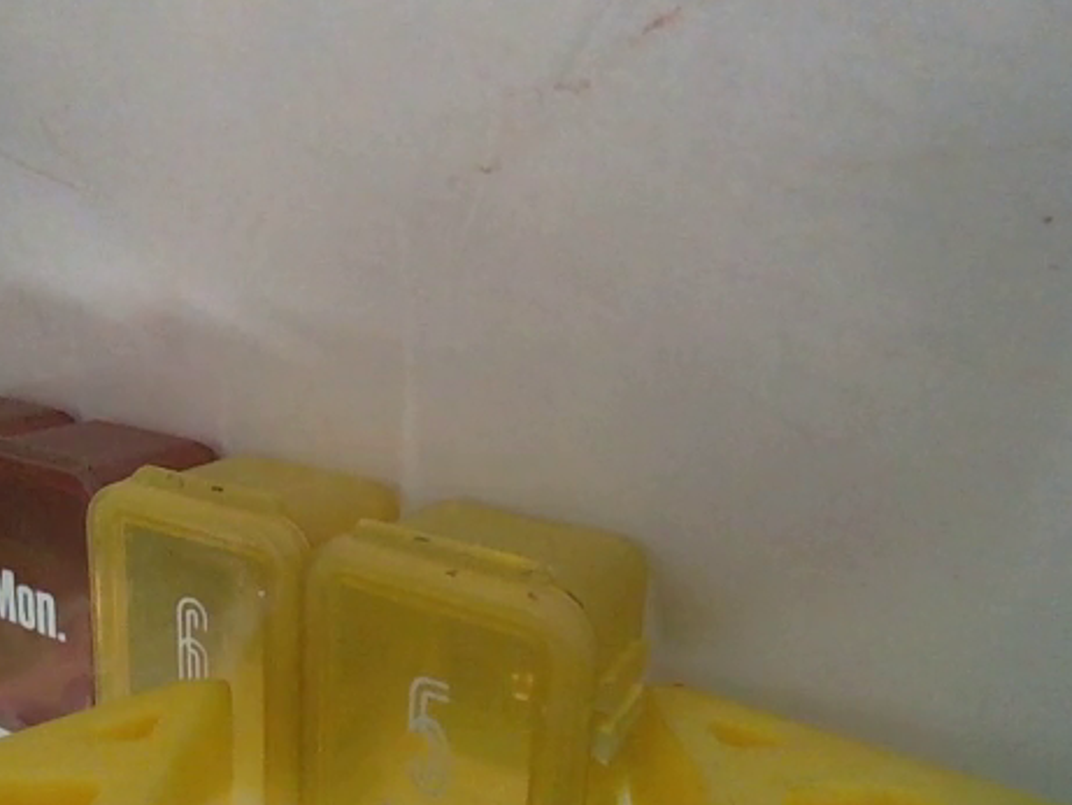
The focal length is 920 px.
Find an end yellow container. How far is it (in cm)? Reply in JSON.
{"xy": [470, 631], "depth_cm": 7.9}
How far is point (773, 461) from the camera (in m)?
0.085
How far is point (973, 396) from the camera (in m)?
0.076
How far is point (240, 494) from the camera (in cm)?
9.4
